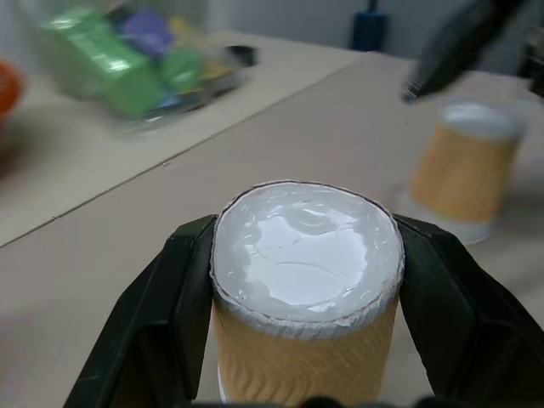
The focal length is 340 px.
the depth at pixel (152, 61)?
14.4 inches
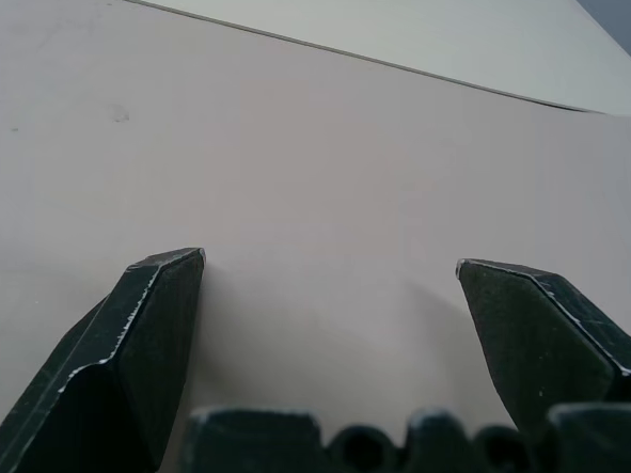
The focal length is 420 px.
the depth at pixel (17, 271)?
3.6 inches
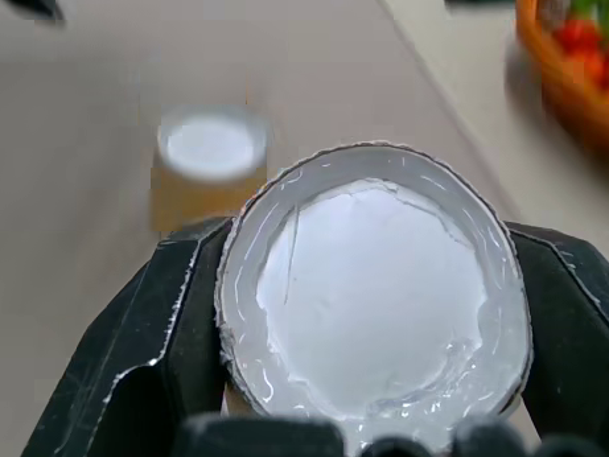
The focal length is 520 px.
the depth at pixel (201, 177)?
9.5 inches
